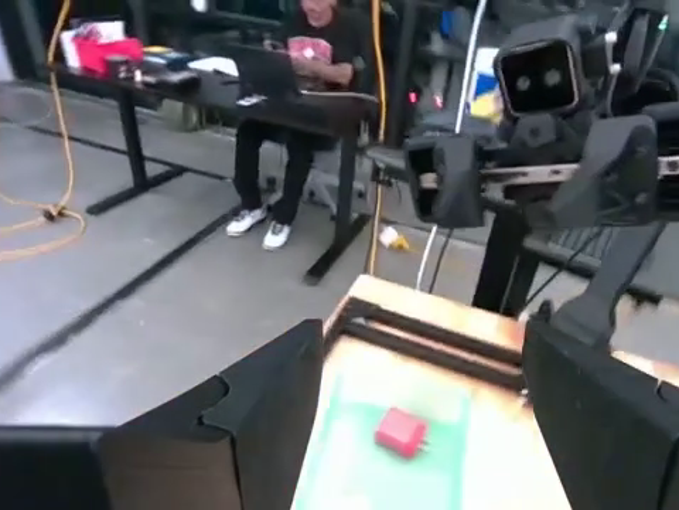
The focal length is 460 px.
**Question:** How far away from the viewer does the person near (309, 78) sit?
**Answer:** 226.5cm

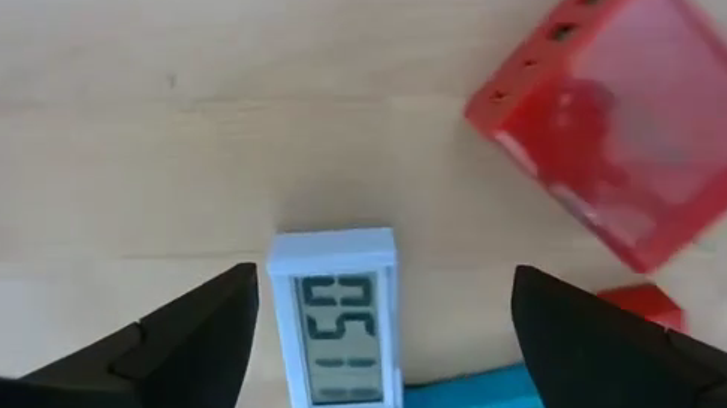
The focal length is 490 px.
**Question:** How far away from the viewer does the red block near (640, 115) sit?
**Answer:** 10.4cm

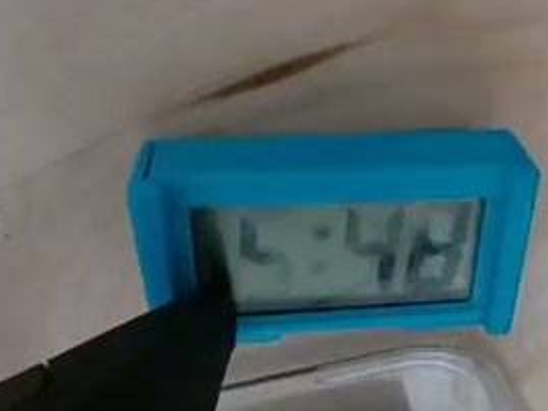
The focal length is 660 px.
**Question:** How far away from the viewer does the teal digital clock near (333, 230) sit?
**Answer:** 10.6cm

